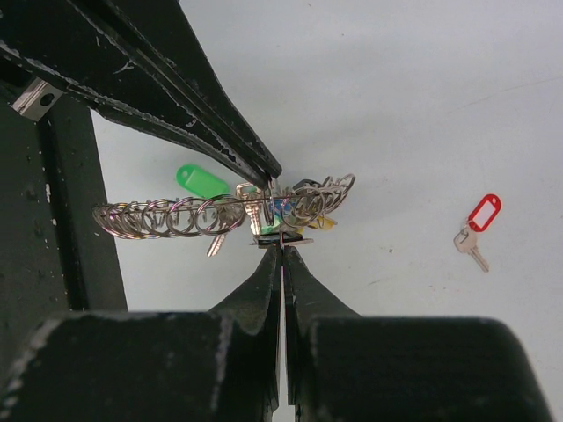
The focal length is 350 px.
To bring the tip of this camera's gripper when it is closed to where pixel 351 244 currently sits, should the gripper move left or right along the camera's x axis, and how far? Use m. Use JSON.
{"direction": "right", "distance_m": 0.065}

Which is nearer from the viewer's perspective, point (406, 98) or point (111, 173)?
point (111, 173)

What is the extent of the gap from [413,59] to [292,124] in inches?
6.03

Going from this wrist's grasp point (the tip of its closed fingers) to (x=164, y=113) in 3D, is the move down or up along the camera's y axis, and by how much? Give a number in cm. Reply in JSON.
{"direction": "up", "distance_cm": 4.7}

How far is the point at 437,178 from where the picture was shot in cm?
35.7

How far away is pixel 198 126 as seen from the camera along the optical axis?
0.370 ft

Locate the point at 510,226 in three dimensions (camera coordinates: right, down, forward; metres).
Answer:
(0.247, 0.014, 0.373)

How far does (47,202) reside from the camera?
0.278 meters

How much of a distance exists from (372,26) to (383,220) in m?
0.199

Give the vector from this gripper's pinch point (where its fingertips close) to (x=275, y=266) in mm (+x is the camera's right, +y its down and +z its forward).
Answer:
(-2, 1, -35)

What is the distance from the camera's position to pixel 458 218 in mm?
360

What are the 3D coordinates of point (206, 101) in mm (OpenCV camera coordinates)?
(-25, -36, 110)

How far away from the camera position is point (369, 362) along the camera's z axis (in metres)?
0.031

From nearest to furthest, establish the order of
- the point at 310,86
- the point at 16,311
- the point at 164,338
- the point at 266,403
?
the point at 164,338
the point at 266,403
the point at 16,311
the point at 310,86

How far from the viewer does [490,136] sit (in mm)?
374

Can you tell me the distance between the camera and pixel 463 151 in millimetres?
365

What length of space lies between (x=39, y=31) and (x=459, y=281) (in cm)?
38.3

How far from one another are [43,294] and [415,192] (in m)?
0.348

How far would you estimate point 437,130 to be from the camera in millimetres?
360

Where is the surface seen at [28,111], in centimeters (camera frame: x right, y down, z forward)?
(-9.7, -3.9, 12.9)

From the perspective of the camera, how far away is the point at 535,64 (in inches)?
15.43

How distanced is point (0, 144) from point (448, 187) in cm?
40.9

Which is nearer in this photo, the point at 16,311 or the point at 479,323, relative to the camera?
the point at 479,323

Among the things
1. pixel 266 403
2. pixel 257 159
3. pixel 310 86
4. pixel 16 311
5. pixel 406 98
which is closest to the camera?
pixel 266 403

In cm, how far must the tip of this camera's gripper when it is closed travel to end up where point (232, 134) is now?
5.6

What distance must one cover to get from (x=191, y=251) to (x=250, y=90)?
6.15 inches

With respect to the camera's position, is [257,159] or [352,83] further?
[352,83]
